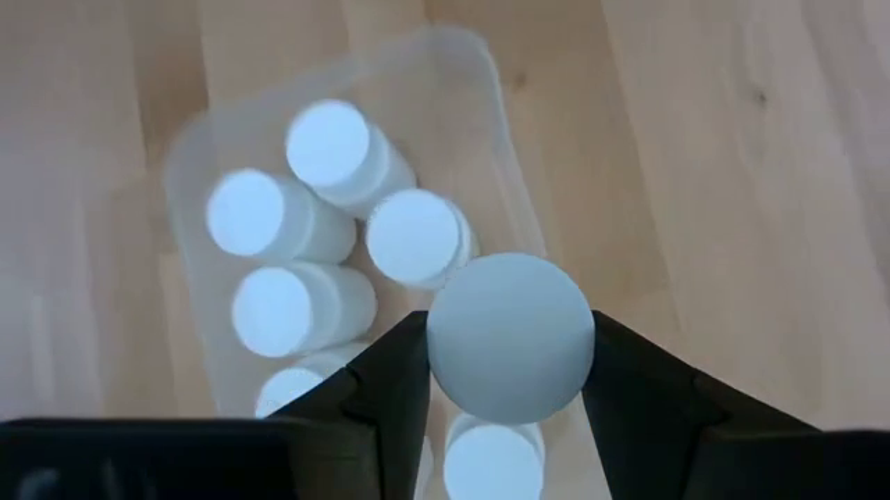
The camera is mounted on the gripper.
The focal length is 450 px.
How wide is the cap at (273, 318), for grasping purposes in centimetres? Format: JSON
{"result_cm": 3.3}
Work out how far the cap at (273, 318) is from the camera's viewpoint. Give it in centimetres. Format: JSON
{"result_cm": 17.7}
